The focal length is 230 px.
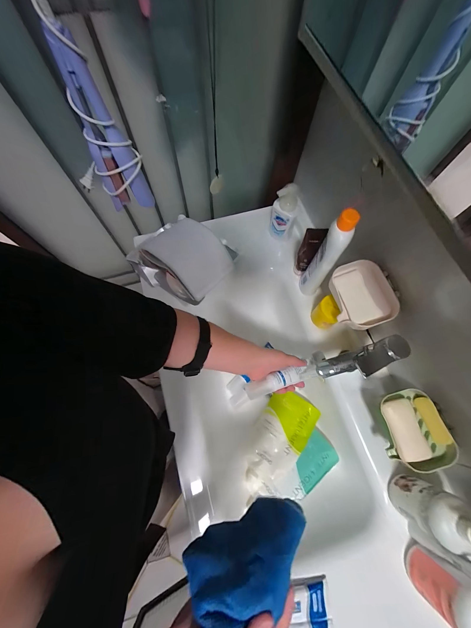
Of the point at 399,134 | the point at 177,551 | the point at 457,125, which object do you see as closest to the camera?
the point at 399,134

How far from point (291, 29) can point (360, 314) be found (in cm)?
64.3

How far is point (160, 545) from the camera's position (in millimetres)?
1038

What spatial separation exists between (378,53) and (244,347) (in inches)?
25.22

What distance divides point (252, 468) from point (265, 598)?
343 mm

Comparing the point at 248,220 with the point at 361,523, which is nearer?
the point at 361,523

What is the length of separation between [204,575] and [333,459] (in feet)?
1.373

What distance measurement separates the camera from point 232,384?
25.34 inches

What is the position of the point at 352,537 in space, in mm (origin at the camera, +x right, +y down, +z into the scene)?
(231, 443, 455)

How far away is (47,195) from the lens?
0.475 m

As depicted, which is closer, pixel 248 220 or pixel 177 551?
pixel 248 220

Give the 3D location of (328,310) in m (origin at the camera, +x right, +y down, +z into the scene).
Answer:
(0.216, -0.009, 0.532)

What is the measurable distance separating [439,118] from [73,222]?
0.978m

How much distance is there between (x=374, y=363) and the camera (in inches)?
14.41

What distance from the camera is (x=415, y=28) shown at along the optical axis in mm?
437

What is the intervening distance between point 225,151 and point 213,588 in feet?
3.134

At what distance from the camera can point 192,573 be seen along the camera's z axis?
0.253 m

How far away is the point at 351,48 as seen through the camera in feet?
1.426

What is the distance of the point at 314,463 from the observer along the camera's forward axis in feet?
1.807

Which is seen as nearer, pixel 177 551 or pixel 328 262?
pixel 328 262

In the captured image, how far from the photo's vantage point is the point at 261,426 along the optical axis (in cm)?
61.0

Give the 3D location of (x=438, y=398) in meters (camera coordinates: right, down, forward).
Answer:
(0.382, 0.158, 0.432)

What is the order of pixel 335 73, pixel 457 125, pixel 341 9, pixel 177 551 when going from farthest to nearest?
1. pixel 177 551
2. pixel 457 125
3. pixel 335 73
4. pixel 341 9
